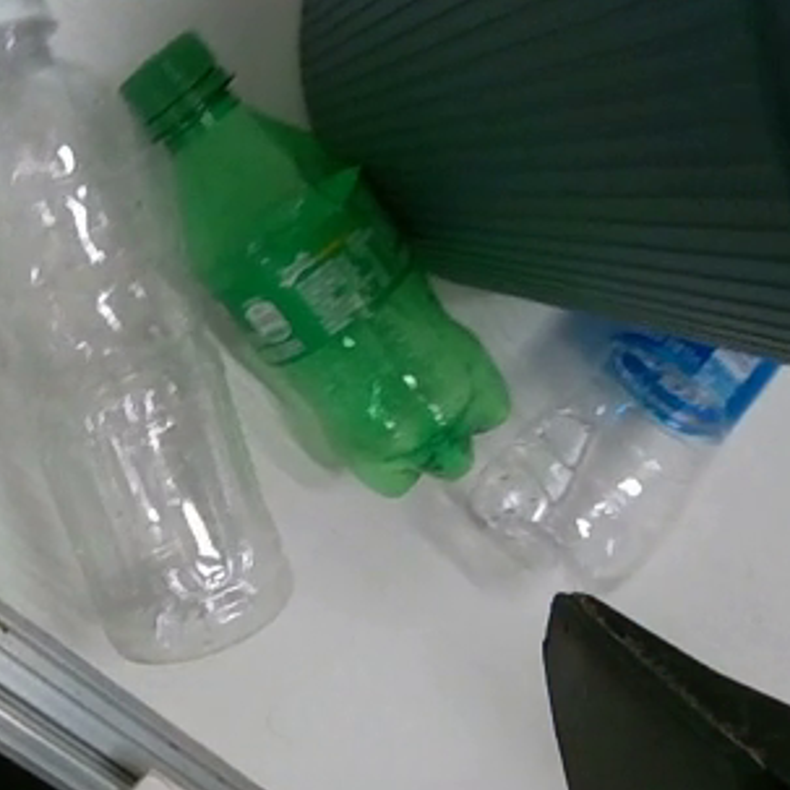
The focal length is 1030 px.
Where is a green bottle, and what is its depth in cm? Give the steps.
Pixel: (293, 246)
Endpoints: (158, 55), (455, 478)
Size in the image = √((455 − 158)² + (478 − 55)²) = 517 px
Physical size ≈ 15.9 cm
Distance from the camera = focal length × physical size ÷ size in the image = 1030 × 15.9 ÷ 517 = 31.7 cm
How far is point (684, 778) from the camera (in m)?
0.097
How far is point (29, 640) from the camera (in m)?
0.356
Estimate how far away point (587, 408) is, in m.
0.411
